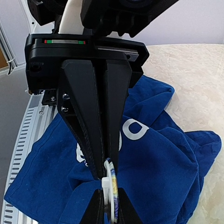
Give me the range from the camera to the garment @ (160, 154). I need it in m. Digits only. 0.168
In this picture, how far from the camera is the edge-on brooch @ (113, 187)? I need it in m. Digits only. 0.083
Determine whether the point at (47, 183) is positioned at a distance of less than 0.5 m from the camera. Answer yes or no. Yes.
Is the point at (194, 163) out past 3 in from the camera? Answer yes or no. Yes.
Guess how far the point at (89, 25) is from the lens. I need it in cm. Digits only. 7.3
